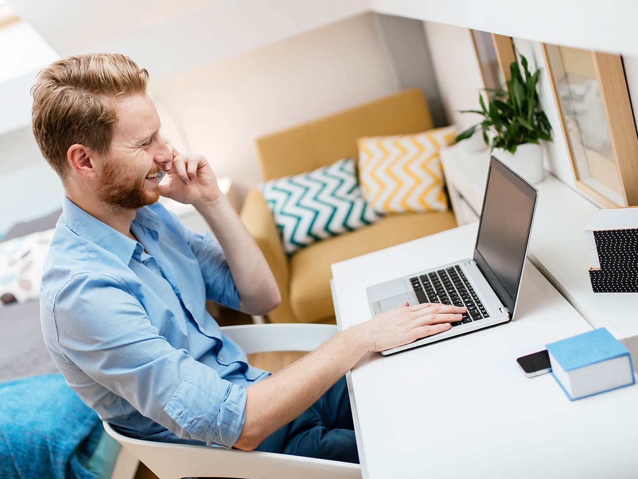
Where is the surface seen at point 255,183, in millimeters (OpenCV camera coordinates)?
(-345, -305, 3463)

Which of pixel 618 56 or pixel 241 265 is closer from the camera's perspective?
pixel 618 56

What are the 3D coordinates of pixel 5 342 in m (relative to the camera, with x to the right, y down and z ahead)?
(-1.18, 0.39, 2.34)

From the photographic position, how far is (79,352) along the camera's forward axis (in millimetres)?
1097

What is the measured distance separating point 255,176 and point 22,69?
1260 millimetres

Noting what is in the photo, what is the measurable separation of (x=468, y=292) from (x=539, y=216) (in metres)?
0.41

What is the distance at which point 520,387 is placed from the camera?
99 cm

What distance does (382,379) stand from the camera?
113 cm

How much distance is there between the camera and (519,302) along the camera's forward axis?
1.27 meters

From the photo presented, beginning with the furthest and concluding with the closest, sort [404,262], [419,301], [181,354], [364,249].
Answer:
[364,249], [404,262], [419,301], [181,354]

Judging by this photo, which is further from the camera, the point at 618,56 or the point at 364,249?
the point at 364,249

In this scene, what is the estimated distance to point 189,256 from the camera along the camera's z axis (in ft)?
5.06

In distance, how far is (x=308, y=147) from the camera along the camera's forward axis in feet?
10.0

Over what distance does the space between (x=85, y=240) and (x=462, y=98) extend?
75.2 inches

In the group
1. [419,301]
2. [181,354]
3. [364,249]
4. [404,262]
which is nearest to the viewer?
[181,354]

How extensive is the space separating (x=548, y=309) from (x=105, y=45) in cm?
224

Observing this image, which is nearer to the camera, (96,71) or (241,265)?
(96,71)

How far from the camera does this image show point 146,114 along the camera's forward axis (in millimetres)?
1267

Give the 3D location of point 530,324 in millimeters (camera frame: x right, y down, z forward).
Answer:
(379, 153, 1167)

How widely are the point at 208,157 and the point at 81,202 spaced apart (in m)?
2.12

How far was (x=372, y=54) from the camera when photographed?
3.31 metres

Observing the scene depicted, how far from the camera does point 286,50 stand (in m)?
3.28

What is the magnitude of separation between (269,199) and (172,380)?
183 centimetres
